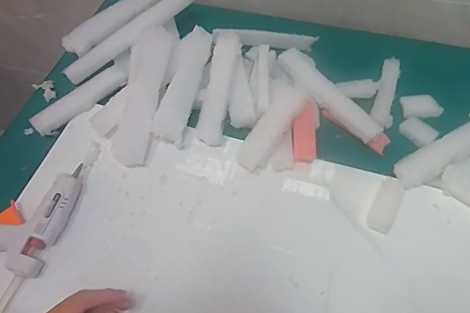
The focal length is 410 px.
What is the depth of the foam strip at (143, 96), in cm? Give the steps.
Opposite edges: (160, 25), (124, 166)
Real size ≈ 20.0 cm
Size in pixels = √((160 − 124)² + (166 − 25)²) = 146 px
Distance = focal length × real size / size in pixels = 410 × 20.0 / 146 = 56.2 cm
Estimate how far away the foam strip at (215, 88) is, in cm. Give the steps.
Opposite edges: (230, 31), (207, 145)
Real size ≈ 16.3 cm
Size in pixels = √((230 − 207)² + (145 − 31)²) = 116 px
Distance = focal length × real size / size in pixels = 410 × 16.3 / 116 = 57.6 cm
